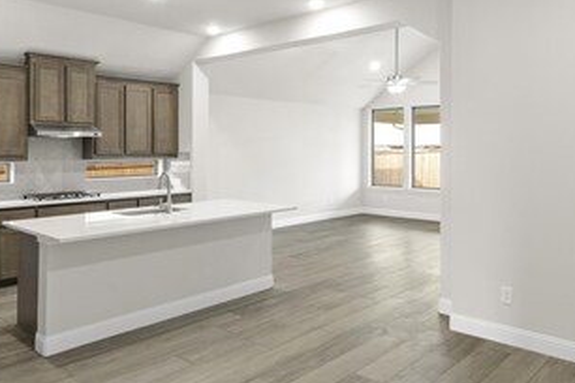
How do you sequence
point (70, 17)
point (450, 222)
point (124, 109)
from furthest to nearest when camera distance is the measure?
point (124, 109) > point (70, 17) > point (450, 222)

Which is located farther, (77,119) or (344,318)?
(77,119)

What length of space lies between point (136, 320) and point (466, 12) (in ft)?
11.5

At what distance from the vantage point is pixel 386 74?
10.0 meters

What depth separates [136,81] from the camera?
6529 mm

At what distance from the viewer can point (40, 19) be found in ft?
16.4

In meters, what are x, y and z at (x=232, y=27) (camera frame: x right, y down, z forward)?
(-0.69, -2.03, 5.94)

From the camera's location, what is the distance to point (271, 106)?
9221 millimetres

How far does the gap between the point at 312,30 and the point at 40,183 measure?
372 cm

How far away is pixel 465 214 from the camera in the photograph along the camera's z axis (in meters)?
3.89

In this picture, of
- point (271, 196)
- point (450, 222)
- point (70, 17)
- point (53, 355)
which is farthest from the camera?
point (271, 196)

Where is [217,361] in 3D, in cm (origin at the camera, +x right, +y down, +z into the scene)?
(-48, 113, 337)

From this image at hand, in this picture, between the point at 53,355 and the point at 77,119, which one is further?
the point at 77,119

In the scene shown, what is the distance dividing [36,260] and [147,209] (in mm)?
1185

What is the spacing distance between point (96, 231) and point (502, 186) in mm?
2928

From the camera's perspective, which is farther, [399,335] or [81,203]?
[81,203]

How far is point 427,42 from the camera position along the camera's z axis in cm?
863

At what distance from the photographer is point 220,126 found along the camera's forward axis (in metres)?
8.38

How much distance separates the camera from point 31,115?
5.41 m

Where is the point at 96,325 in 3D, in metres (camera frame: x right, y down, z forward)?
(-1.42, 0.98, 3.66)

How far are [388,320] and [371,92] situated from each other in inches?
280

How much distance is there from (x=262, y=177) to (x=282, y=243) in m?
1.81

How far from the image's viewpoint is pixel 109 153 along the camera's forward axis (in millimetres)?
6304
